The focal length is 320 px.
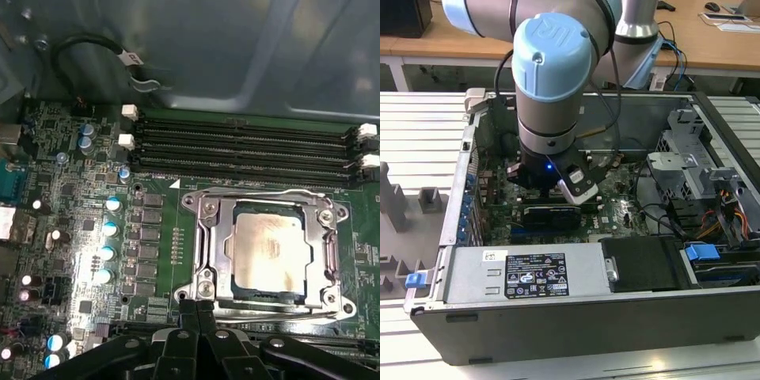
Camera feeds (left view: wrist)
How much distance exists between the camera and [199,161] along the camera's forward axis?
0.653 ft

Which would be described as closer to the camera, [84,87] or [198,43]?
[198,43]

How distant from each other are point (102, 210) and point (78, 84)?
7.8cm

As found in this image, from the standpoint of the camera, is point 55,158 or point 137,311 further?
point 55,158

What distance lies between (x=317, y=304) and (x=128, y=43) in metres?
0.172

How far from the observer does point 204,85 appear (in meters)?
0.194

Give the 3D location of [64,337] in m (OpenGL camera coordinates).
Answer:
(-0.067, -0.079, -0.163)

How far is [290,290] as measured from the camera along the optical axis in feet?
0.569

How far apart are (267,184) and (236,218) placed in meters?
0.031

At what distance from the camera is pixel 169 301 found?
0.573ft

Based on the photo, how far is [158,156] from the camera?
196 millimetres

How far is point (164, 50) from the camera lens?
166 mm

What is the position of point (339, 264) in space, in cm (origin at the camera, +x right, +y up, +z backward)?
(8.8, -4.4, -18.8)

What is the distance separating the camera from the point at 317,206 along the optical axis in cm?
19.1

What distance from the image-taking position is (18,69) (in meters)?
0.148

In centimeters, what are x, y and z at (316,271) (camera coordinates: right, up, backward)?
(7.1, -4.6, -17.9)

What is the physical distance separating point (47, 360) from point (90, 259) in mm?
54

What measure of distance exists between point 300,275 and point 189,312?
0.239 feet

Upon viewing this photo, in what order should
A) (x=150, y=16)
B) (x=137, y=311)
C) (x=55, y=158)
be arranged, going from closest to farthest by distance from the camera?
1. (x=150, y=16)
2. (x=137, y=311)
3. (x=55, y=158)

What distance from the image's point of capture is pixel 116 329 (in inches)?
6.19

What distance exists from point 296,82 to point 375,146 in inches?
2.44

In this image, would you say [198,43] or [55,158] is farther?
[55,158]

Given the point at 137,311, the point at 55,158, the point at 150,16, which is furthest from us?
the point at 55,158
